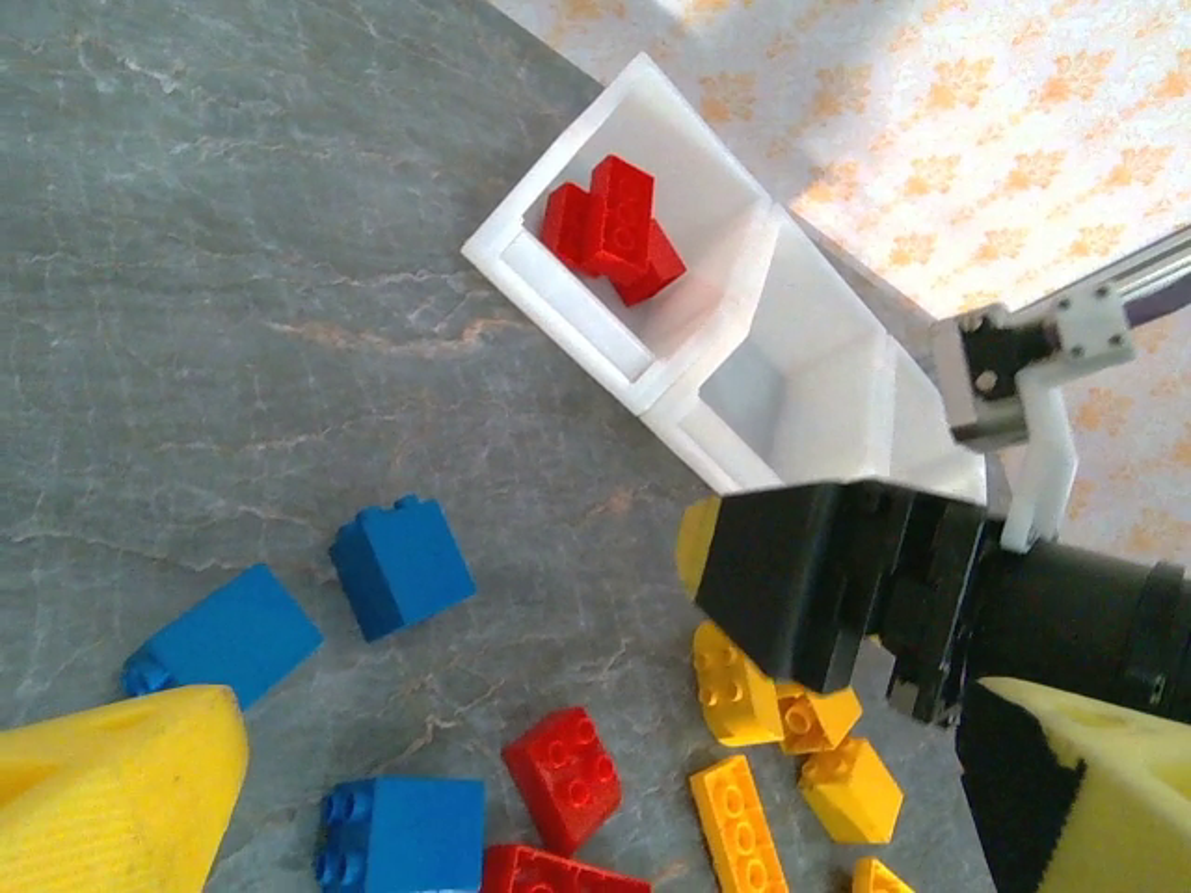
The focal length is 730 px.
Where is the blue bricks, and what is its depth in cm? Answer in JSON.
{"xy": [402, 564], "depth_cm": 25.2}
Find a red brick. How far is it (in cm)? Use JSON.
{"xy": [562, 773], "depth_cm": 27.4}
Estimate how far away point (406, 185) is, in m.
0.371
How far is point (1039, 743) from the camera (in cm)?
7.5
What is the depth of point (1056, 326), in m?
0.201
